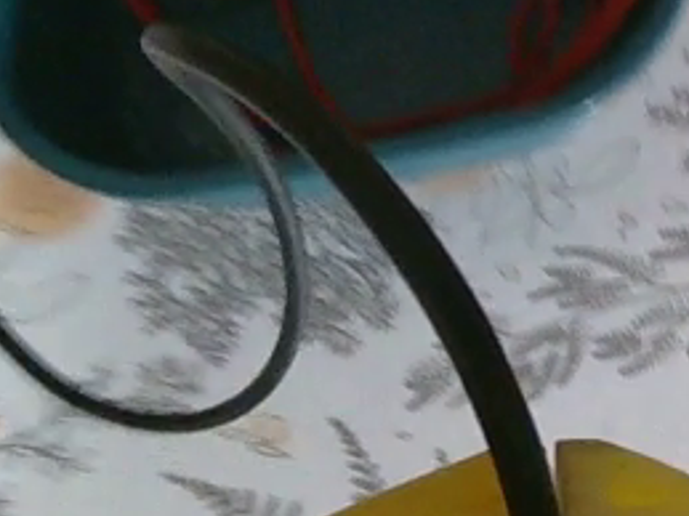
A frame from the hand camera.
Of the two, the teal tub located at <51, 139> and the surface at <113, 49>, the one nearest the camera is the teal tub located at <51, 139>.
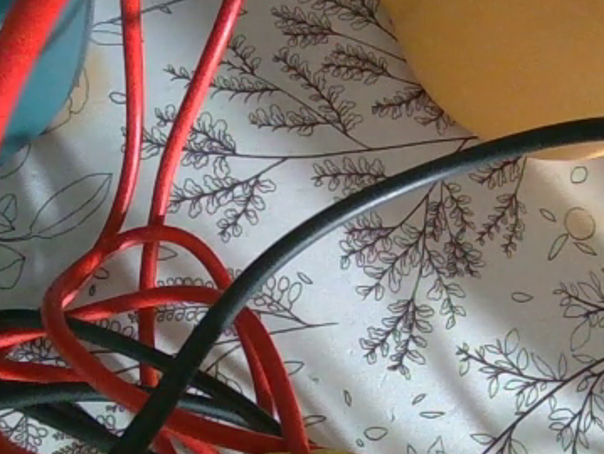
Of the two, the surface at <78, 421> and the surface at <527, 434>, the one nearest the camera is the surface at <78, 421>.
